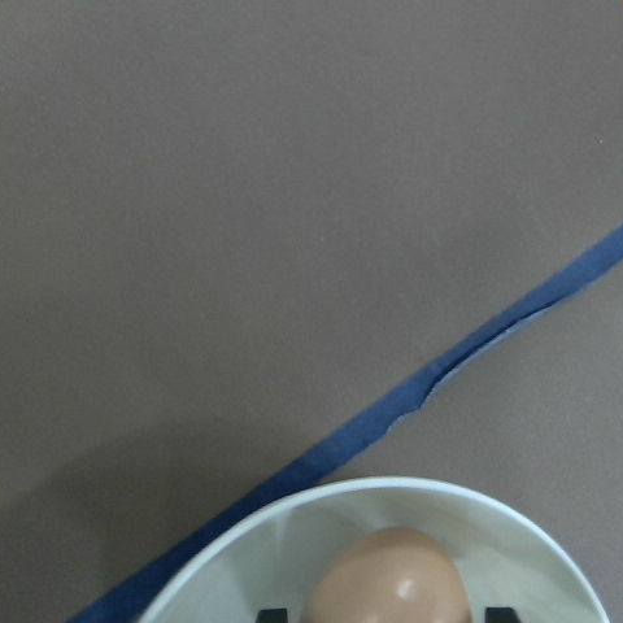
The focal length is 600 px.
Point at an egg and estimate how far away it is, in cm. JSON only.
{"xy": [393, 576], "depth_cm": 15.3}
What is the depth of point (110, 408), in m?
0.164
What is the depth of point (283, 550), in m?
0.163
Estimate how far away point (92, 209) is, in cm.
16.7
